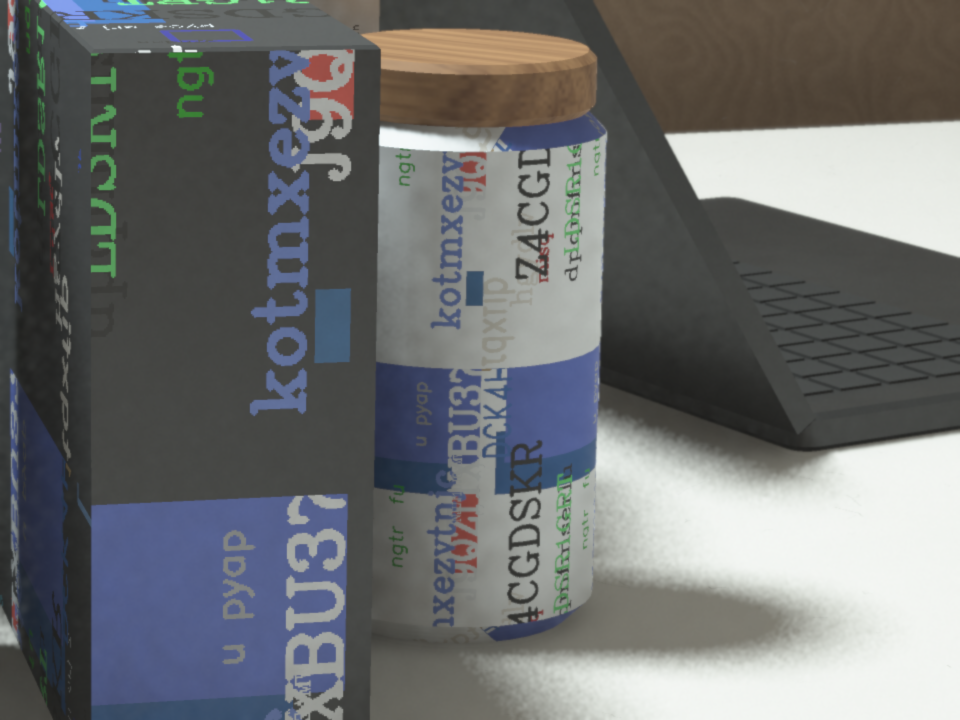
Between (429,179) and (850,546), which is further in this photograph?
(850,546)

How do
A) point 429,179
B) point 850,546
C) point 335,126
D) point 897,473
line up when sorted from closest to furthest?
point 335,126, point 429,179, point 850,546, point 897,473

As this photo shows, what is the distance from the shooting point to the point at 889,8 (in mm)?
1780

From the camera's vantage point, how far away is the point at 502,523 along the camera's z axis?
35.15 inches

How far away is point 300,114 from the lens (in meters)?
0.761

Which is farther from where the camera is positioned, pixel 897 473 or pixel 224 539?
pixel 897 473

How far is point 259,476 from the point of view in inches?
30.58

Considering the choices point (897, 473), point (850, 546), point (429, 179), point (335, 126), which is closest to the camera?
point (335, 126)

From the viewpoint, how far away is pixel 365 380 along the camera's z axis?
2.552 feet

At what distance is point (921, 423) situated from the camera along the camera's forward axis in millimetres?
1117

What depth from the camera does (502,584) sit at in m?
0.896

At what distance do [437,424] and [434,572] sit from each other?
1.46 inches

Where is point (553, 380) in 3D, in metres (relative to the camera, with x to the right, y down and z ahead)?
(0.018, 0.005, 0.892)

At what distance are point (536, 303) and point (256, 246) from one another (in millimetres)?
134

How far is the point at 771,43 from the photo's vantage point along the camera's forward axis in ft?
5.773

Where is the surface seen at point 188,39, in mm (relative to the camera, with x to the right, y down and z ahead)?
(-61, -67, 764)

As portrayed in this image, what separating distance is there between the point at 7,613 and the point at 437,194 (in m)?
0.153

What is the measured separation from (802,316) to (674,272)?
0.516 ft

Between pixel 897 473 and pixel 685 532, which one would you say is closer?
pixel 685 532

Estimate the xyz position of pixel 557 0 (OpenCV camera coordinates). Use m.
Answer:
(0.021, -0.100, 1.015)

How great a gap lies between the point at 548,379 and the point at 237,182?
15.2 cm

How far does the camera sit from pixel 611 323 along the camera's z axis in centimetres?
114.2

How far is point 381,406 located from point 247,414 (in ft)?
0.389
